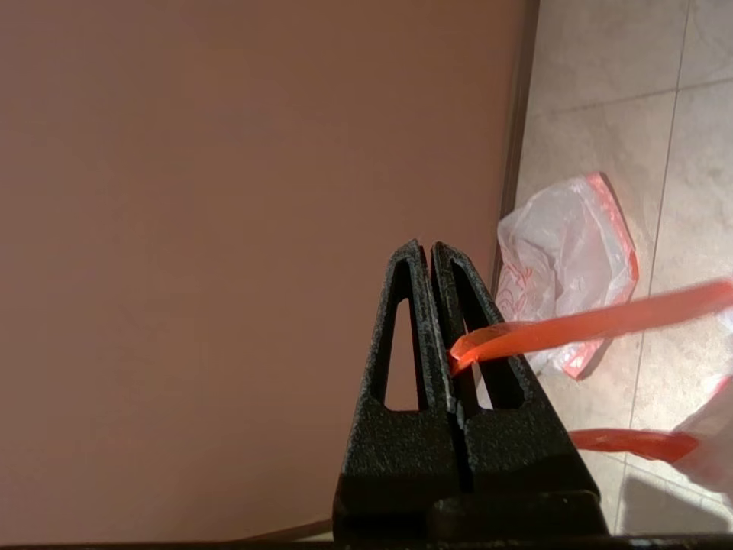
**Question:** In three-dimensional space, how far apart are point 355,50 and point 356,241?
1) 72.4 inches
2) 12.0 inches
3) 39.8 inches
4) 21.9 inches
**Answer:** 2) 12.0 inches

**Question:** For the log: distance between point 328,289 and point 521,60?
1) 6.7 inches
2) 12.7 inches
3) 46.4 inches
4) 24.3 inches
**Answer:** 4) 24.3 inches

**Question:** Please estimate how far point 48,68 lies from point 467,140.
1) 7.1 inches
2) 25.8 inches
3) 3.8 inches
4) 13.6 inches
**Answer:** 2) 25.8 inches

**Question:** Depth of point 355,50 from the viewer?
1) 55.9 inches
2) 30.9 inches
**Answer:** 2) 30.9 inches

